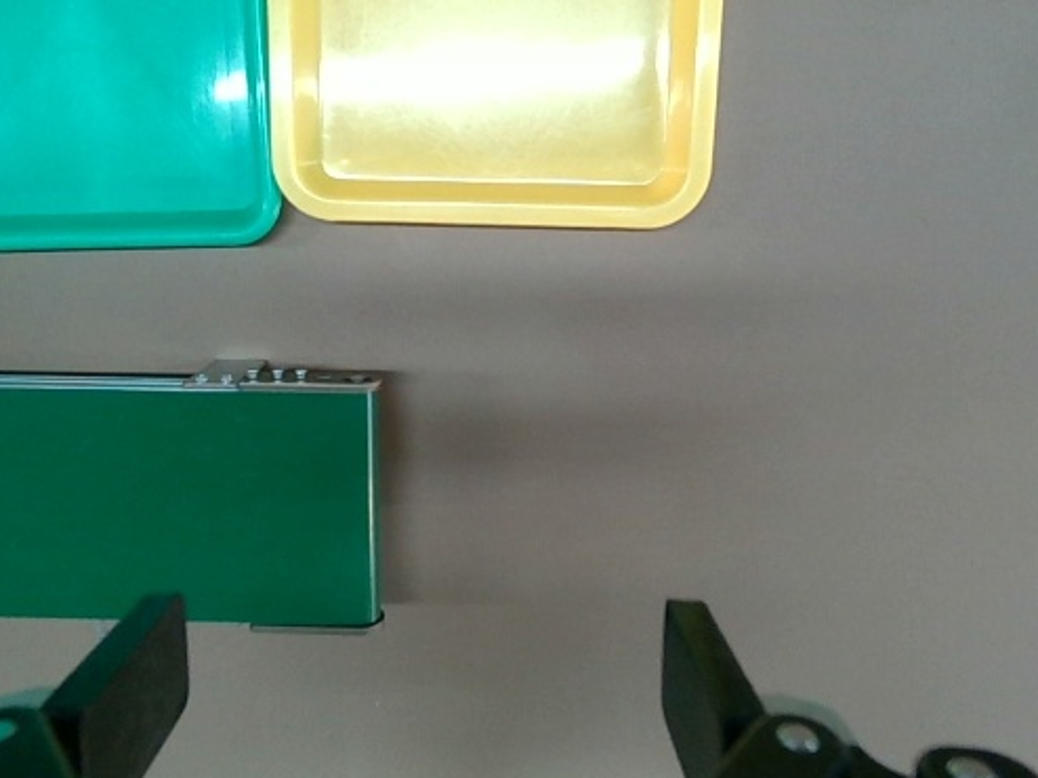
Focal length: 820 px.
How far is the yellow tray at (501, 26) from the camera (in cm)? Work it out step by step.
True span ≈ 26.3 cm
Opposite edges: (272, 22), (721, 22)
Span in pixels = 721 - 272 = 449 px
Distance = focal length · true span / span in pixels = 820 · 26.3 / 449 = 48.0 cm
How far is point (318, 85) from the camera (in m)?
0.507
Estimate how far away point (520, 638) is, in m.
0.578
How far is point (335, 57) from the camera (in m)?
0.506
